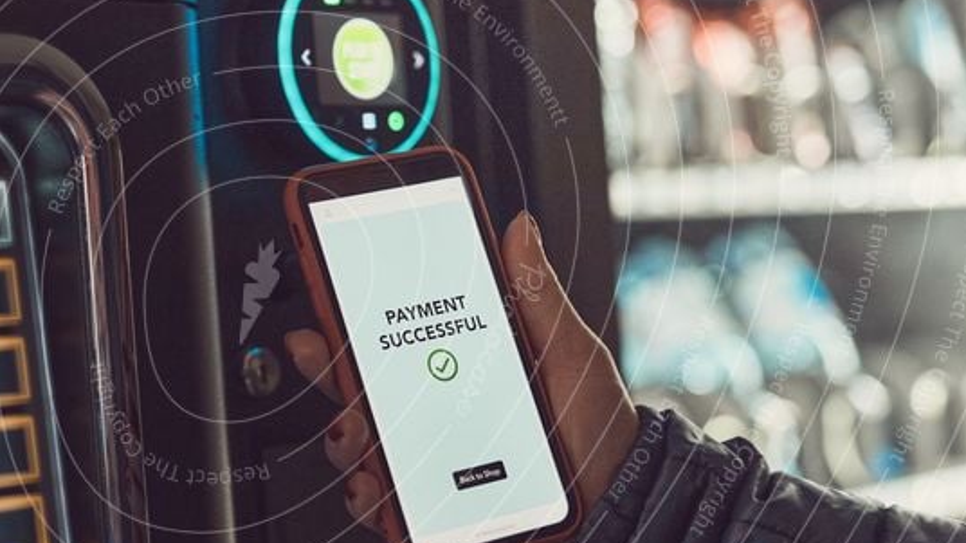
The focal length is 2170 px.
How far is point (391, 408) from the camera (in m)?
0.789
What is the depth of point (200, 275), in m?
0.772
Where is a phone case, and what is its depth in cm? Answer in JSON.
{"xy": [352, 377], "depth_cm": 78.4}
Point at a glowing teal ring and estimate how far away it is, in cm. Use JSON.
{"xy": [292, 67], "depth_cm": 78.2}
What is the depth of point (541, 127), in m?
0.871
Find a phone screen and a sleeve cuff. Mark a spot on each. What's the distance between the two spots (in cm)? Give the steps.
Phone screen: pixel (440, 365), depth ≈ 79.6 cm
Sleeve cuff: pixel (608, 531), depth ≈ 82.0 cm
Difference across the image ≈ 9.1 cm
Depth difference = 82.0 - 79.6 = 2.4 cm
Distance = √(difference across the image² + depth difference²) = √(9.1² + 2.4²) = 9.4 cm
